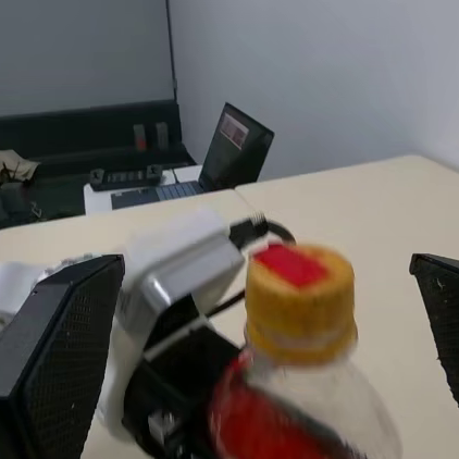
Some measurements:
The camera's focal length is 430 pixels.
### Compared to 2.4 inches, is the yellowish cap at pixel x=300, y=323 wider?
no

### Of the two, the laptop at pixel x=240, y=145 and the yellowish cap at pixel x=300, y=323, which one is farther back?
the laptop

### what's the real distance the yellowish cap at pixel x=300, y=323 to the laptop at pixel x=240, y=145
33.3 inches

